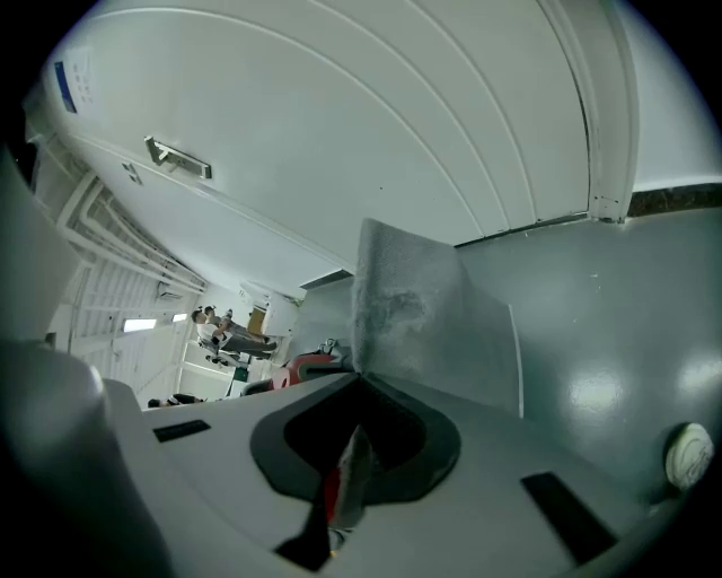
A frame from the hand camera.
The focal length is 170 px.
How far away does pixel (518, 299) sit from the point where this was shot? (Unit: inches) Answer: 13.7 in
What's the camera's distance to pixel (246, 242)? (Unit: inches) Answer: 36.7 in
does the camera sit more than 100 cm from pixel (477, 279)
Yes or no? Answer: no
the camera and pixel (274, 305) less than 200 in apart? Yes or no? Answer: yes
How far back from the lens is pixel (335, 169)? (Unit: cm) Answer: 36.9 cm
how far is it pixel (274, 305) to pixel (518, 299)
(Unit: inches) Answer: 103.3 in
